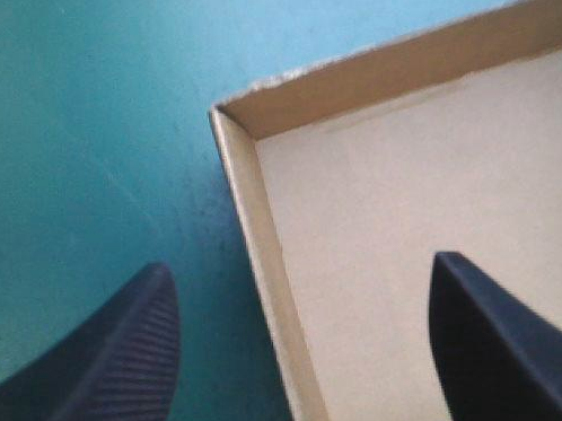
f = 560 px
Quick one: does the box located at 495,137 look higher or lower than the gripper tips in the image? Higher
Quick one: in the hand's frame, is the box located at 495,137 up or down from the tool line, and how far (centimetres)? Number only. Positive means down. 3.7
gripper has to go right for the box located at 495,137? Yes
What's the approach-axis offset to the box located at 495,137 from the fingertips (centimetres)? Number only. 21.0
